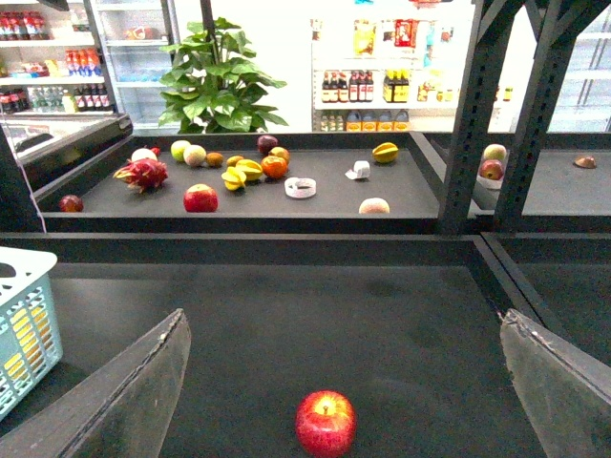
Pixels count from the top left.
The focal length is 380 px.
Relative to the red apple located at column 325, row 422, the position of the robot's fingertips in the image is higher.
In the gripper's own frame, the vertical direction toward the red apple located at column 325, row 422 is down.
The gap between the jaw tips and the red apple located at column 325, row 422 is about 41.3 centimetres.
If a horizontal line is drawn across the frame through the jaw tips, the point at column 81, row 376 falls below it.
